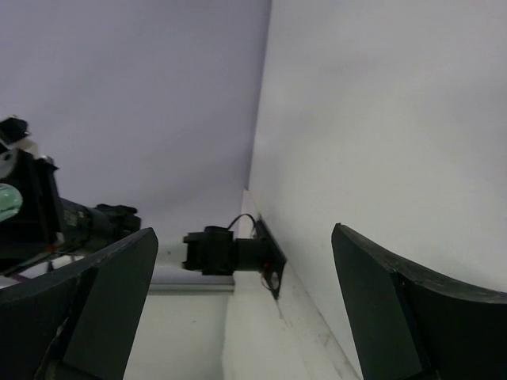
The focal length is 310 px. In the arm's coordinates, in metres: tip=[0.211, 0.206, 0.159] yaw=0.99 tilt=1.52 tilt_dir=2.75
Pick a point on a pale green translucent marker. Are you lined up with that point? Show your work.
Pale green translucent marker: pixel (11, 198)
Going straight down, the gripper lands at: (480, 253)
Offset right in the image ≈ -0.117 m
Offset up in the image ≈ 0.058 m
Image right, in the arm's axes = (cos(yaw), sin(yaw)) = (cos(0.99), sin(0.99)) = (0.549, 0.836)
Image up, in the arm's axes = (-sin(yaw), cos(yaw)) = (-0.836, 0.549)
Move = offset right × image right + offset up × image up = -0.117 × (0.549, 0.836) + 0.058 × (-0.836, 0.549) = (-0.113, -0.066) m
New position = tip + move = (0.211, 0.206) + (-0.113, -0.066) = (0.098, 0.140) m
Length of the move = √((-0.113)² + (-0.066)²) = 0.131 m
Lined up (within 0.02 m)? 0.131 ≥ 0.02, so no
